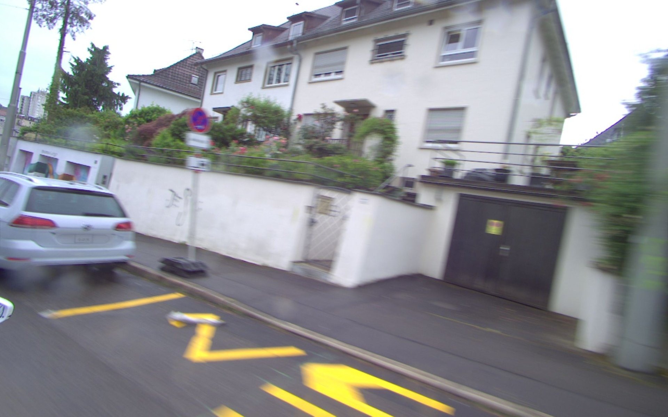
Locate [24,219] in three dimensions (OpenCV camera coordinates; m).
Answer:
(-3.93, 0.02, 4.35)

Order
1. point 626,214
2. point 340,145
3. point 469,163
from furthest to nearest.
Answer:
point 340,145, point 469,163, point 626,214

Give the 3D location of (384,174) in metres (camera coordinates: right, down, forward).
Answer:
(1.60, -1.37, 11.26)

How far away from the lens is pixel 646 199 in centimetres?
420

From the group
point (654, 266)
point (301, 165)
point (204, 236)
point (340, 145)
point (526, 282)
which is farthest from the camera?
point (340, 145)

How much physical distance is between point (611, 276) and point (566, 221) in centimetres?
268

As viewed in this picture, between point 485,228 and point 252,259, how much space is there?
17.8ft

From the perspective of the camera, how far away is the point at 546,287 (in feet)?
23.2

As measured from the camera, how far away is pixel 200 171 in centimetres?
582

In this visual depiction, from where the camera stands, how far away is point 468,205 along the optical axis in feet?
26.7

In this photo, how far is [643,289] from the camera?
4.07 m

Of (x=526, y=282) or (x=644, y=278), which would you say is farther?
(x=526, y=282)

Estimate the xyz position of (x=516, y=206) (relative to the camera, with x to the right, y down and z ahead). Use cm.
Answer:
(398, -25, 754)

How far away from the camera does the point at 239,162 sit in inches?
394

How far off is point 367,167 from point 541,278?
471cm

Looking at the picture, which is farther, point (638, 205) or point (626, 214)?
point (626, 214)

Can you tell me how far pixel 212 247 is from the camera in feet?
29.0

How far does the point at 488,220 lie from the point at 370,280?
3.15 m

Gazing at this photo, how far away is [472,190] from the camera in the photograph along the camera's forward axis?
8103 mm

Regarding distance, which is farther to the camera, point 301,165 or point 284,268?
point 301,165

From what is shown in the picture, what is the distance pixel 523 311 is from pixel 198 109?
6844 millimetres

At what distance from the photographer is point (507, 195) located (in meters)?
7.65

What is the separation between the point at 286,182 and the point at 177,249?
3220 mm
